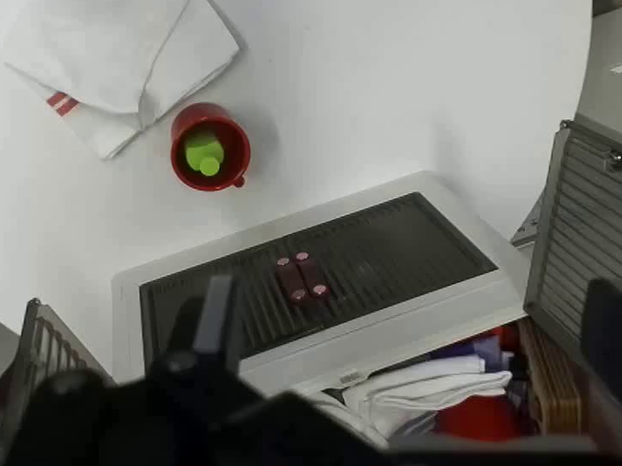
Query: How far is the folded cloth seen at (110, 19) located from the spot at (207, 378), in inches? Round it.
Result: They're about 26 inches apart.
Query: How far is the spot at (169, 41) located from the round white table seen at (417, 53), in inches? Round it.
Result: They're about 12 inches apart.
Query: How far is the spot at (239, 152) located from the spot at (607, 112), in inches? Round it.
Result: They're about 31 inches apart.
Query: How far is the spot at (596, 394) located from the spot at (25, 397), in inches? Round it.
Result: They're about 19 inches apart.
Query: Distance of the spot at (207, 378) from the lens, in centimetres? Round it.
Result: 11 centimetres.
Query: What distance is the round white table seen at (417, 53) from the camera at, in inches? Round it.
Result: Somewhere near 31 inches.
